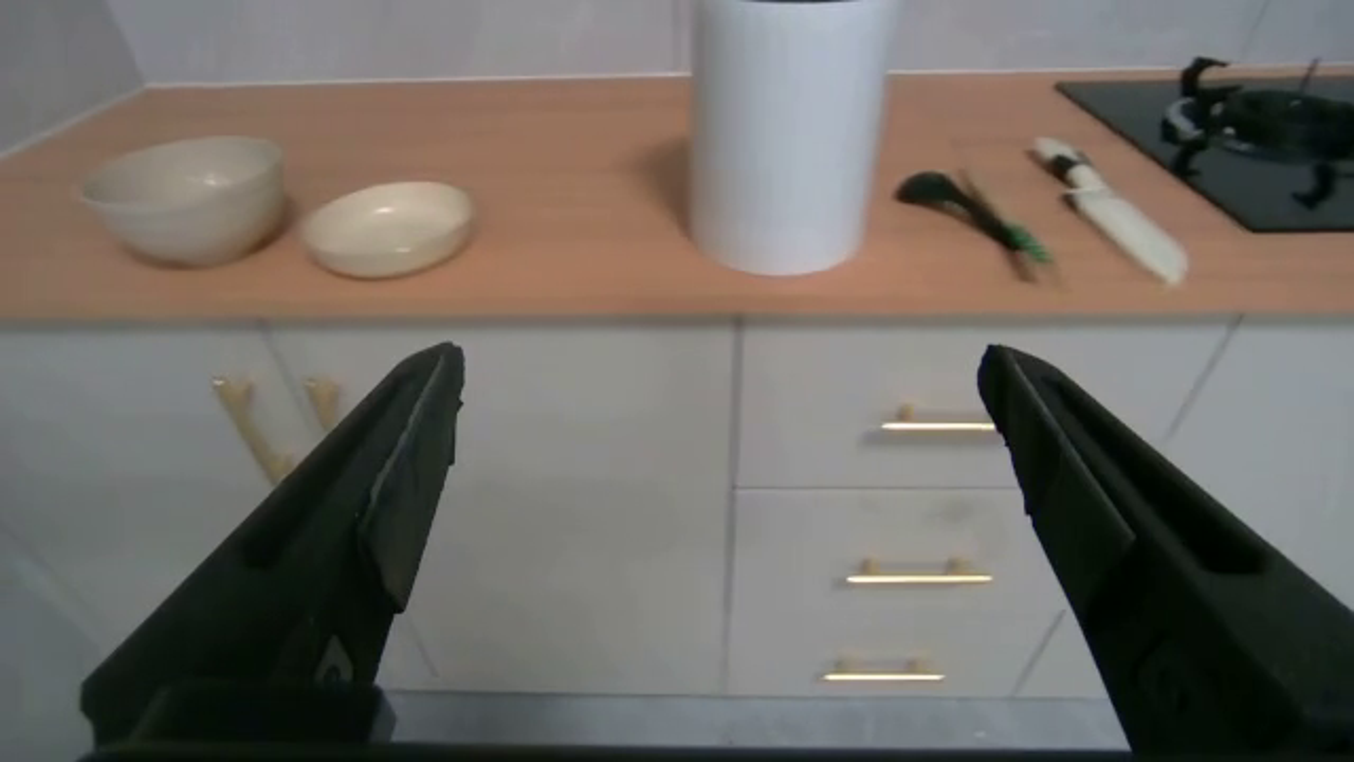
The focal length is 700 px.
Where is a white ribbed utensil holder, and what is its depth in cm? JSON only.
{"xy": [788, 128], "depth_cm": 45.7}
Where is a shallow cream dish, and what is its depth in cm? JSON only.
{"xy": [390, 227], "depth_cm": 60.1}
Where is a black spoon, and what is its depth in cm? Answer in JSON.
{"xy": [946, 197], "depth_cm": 60.0}
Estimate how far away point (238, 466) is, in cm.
68.0
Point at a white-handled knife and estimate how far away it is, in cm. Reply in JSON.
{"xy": [1109, 210], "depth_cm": 58.7}
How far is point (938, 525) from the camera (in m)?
0.709
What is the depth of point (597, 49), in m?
0.940
